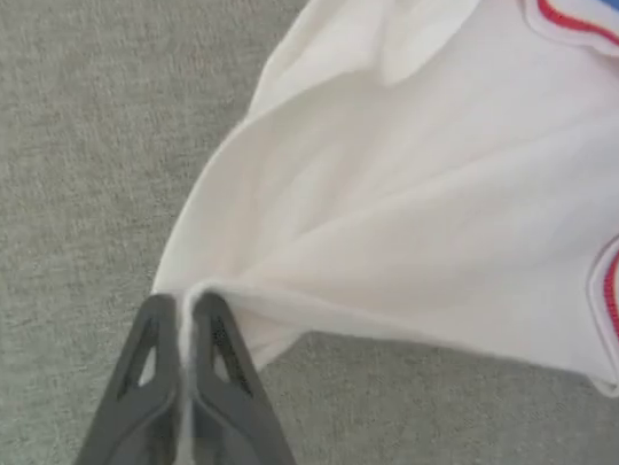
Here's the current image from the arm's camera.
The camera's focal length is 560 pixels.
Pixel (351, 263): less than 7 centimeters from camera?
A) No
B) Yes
A
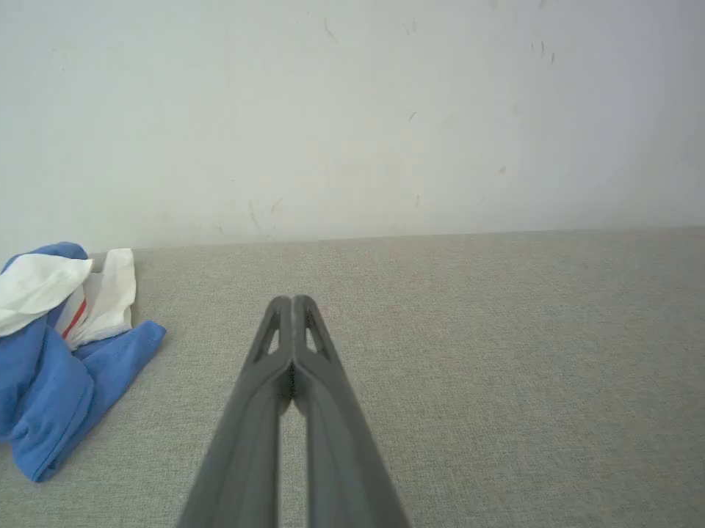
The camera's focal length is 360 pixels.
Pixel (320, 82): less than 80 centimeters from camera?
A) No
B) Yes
B
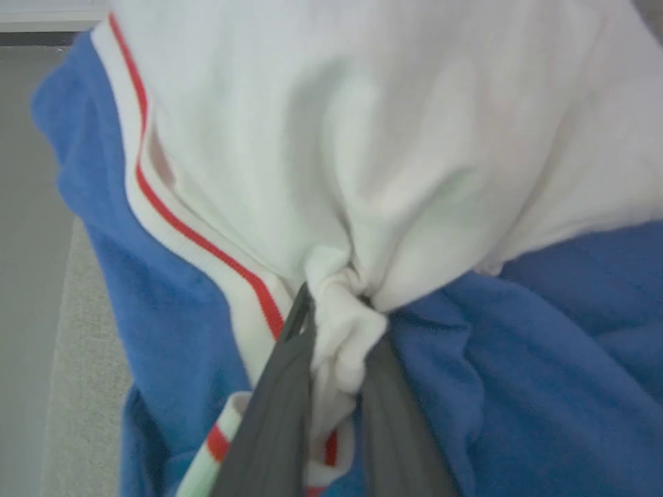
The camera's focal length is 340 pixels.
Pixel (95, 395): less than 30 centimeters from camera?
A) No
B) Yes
B
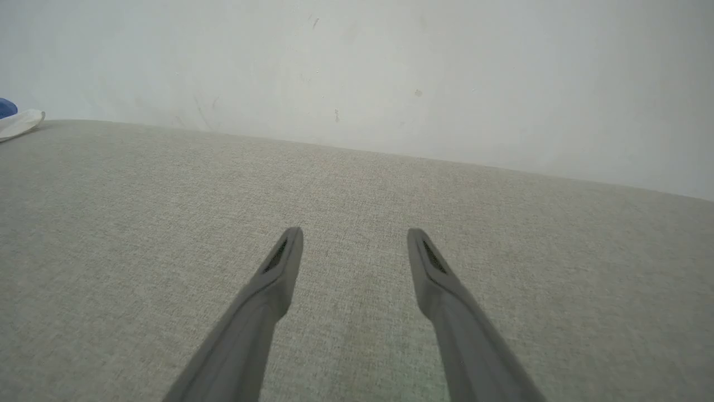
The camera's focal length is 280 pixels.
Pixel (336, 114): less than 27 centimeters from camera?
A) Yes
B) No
B
